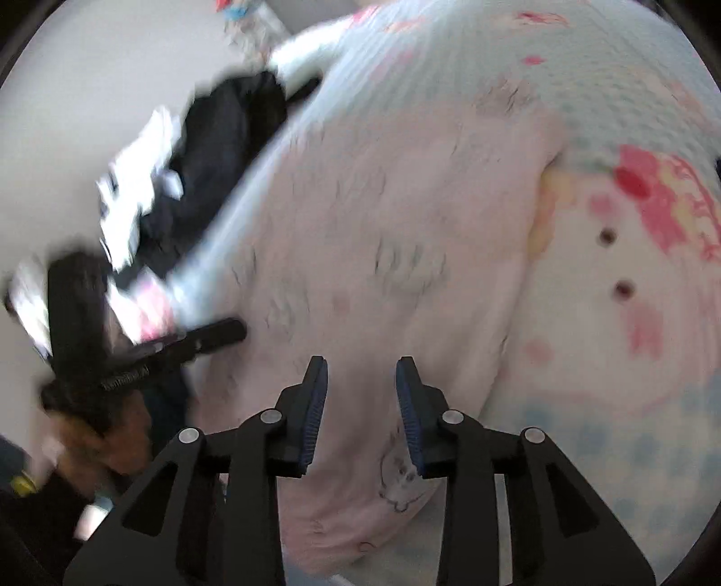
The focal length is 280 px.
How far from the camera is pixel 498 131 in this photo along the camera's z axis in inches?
6.67

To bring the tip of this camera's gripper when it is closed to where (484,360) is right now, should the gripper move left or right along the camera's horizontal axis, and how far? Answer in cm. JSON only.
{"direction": "right", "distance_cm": 5.4}

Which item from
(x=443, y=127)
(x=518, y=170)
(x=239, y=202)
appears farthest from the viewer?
(x=239, y=202)

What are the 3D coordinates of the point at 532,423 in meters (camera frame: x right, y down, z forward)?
(0.074, 0.054, 0.092)

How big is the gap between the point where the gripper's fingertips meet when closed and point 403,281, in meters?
0.05

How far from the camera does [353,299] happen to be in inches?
6.30

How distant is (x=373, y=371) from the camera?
13.5 centimetres

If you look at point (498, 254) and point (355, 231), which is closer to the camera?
point (498, 254)

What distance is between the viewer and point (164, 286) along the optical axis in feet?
1.01

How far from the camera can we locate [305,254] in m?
0.20

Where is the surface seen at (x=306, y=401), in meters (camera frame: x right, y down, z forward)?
(-0.018, 0.036, 0.088)

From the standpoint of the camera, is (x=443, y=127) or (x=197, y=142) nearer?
(x=443, y=127)

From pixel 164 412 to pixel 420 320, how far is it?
0.25 m

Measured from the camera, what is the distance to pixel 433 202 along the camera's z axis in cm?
16.2

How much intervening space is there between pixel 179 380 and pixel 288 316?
15.4 centimetres

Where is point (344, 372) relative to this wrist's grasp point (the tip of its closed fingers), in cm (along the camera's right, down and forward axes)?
(-0.9, 0.4, 1.4)

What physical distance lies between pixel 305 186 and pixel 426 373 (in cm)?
20.0

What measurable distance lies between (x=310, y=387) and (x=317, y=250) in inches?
4.58

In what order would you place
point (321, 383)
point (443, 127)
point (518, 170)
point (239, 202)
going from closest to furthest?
point (321, 383) → point (518, 170) → point (443, 127) → point (239, 202)

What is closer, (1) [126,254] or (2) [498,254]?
(2) [498,254]

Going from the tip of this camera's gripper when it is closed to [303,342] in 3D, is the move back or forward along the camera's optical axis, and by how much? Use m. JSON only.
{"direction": "forward", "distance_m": 0.036}

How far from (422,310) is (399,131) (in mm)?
182

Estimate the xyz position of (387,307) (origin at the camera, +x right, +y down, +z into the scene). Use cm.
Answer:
(1.5, 0.6, 14.7)

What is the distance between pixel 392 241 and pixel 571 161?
14.1 centimetres

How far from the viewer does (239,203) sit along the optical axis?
0.30 metres

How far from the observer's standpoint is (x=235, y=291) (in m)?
0.22

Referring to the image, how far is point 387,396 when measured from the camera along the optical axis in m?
0.13
